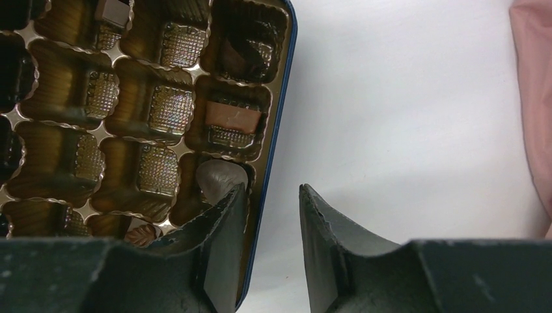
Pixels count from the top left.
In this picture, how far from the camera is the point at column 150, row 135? 6.7 inches.
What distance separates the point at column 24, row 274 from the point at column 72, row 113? 7.2 inches.
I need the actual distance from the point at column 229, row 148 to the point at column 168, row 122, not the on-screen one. 1.9 inches.
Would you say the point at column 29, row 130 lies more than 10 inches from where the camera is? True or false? False.
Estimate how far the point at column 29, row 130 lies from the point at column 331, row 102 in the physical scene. 7.4 inches.
